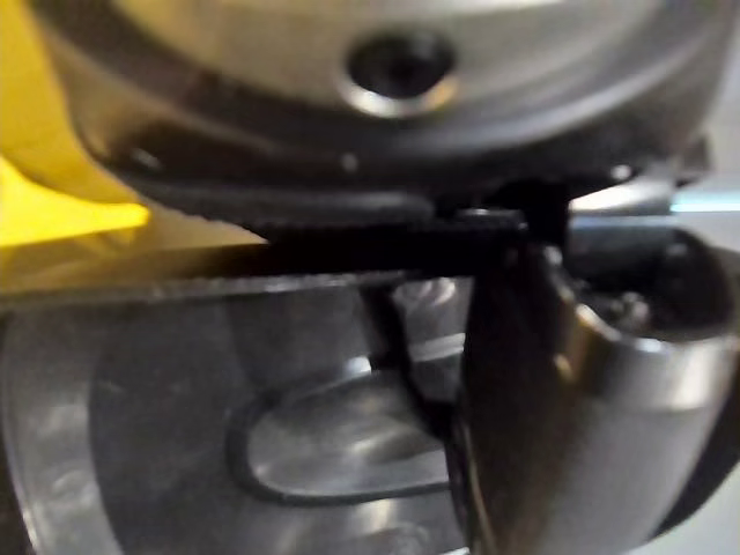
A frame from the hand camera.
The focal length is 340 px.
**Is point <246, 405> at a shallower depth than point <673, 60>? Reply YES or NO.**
NO

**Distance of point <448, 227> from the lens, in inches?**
2.6

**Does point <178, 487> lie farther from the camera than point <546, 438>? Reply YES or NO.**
YES

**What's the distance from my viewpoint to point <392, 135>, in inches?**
1.8

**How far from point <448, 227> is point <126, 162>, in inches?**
2.0

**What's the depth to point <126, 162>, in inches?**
1.9

